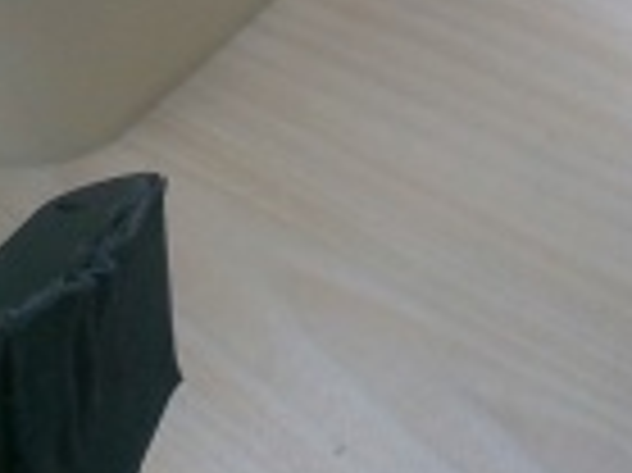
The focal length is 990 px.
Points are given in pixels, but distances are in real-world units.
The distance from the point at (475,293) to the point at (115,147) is 9.3 centimetres.
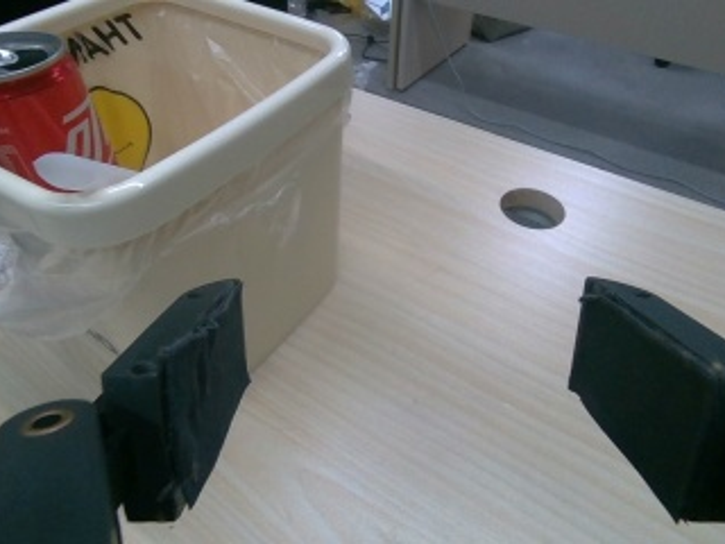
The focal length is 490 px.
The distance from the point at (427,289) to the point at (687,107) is 193.9 centimetres.
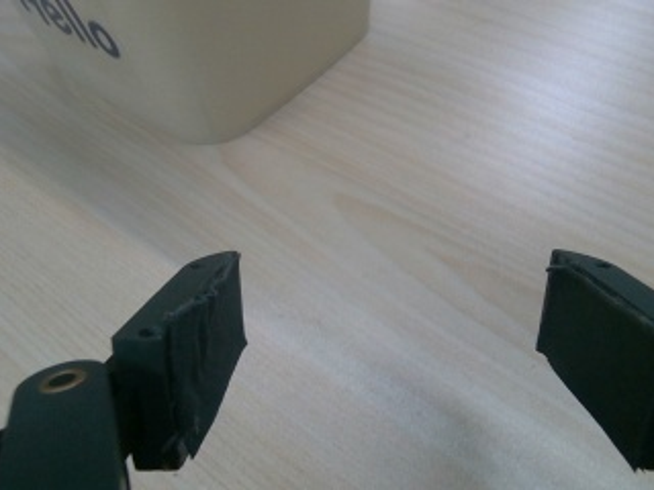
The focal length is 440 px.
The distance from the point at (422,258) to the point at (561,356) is 8.5 centimetres.
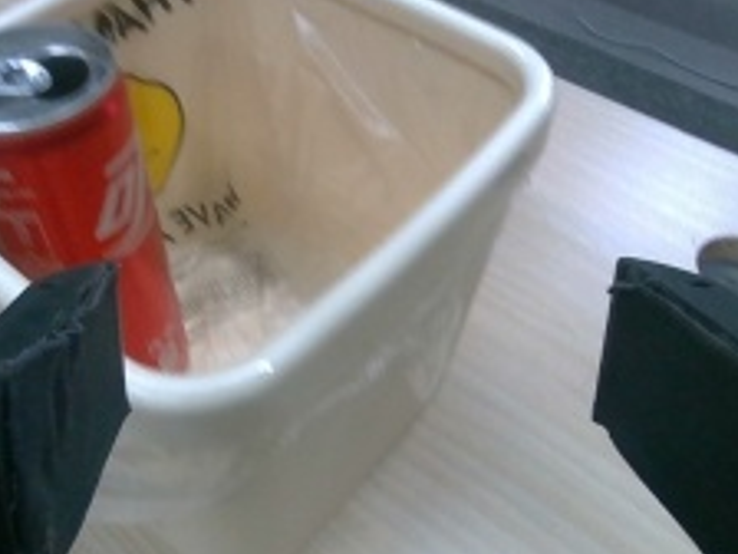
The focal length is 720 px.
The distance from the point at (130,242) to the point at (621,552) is 21.0 centimetres.
